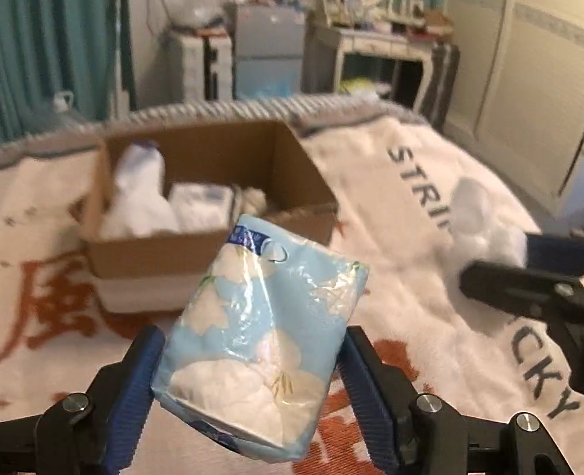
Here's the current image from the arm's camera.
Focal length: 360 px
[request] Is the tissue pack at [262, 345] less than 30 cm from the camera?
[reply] yep
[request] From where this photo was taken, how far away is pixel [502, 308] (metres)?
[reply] 0.122 m
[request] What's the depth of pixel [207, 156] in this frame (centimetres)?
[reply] 42.2 cm
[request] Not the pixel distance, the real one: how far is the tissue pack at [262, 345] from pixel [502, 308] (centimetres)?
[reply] 9.4 cm
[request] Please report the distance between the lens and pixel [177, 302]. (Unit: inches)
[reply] 12.0 in
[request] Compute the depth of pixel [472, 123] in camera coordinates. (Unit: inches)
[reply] 92.8 in
